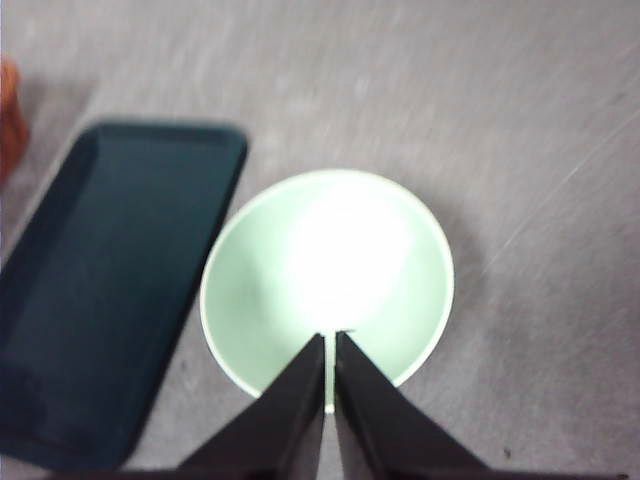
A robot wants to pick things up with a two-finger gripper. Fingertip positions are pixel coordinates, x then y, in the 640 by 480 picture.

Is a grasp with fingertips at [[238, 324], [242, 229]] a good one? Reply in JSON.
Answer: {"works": false, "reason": "finger_hits_object"}

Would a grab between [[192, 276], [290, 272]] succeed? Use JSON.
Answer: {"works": true}

